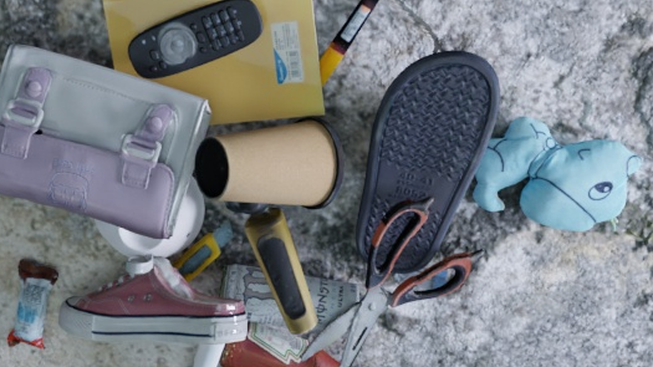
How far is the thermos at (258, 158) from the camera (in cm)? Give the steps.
Edge pixels: (194, 163), (340, 163)
Actual span across the view ≈ 14.1 cm
Span in pixels = 340 - 194 = 146 px
Focal length ≈ 1140 px
Distance from the camera = focal length * actual span / span in pixels = 1140 * 14.1 / 146 = 110.1 cm
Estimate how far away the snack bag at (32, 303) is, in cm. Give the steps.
Edge pixels: (40, 261), (28, 344)
Actual span across the view ≈ 9.1 cm
Span in pixels = sqrt((40 - 28)^2 + (344 - 261)^2) = 84 px
Distance from the camera = focal length * actual span / span in pixels = 1140 * 9.1 / 84 = 123.5 cm
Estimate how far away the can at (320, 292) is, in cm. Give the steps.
Edge pixels: (222, 279), (358, 302)
Actual span across the view ≈ 14.6 cm
Span in pixels = sqrt((358 - 222)^2 + (302 - 279)^2) = 138 px
Distance from the camera = focal length * actual span / span in pixels = 1140 * 14.6 / 138 = 120.6 cm
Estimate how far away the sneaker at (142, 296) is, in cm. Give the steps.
Edge pixels: (59, 310), (247, 318)
Actual span across the view ≈ 19.0 cm
Span in pixels = sqrt((247 - 59)^2 + (318 - 310)^2) = 188 px
Distance from the camera = focal length * actual span / span in pixels = 1140 * 19.0 / 188 = 115.2 cm
